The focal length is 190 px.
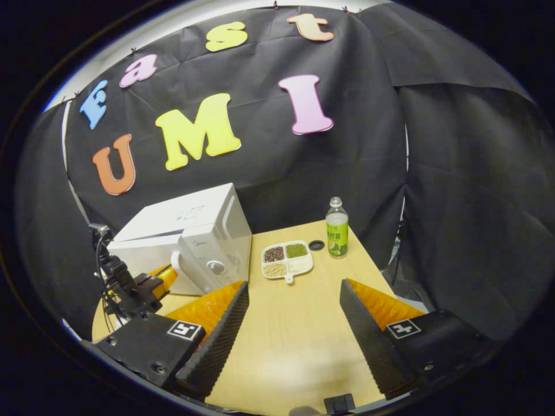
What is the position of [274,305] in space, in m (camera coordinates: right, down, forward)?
(-0.012, 0.282, 0.413)

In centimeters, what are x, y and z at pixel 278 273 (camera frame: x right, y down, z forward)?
(0.2, 21.5, 50.4)

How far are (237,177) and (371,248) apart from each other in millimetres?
843

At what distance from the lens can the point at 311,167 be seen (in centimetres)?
73.7

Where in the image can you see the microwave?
[193, 242]

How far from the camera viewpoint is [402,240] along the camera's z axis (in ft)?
2.929

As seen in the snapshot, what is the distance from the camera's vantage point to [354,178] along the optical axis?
759 millimetres

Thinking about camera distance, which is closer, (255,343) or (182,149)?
(255,343)

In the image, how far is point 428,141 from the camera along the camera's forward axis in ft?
1.700

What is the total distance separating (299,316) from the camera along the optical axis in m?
0.364

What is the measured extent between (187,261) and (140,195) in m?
0.617

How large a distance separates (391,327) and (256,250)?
24.23 inches

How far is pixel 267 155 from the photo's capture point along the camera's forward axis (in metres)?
0.712

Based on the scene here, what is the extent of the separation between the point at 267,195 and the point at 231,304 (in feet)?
2.281

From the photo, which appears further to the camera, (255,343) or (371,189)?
(371,189)

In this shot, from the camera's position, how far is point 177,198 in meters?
0.656

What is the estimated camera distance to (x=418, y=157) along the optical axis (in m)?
0.614

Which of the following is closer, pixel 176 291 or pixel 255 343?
pixel 255 343
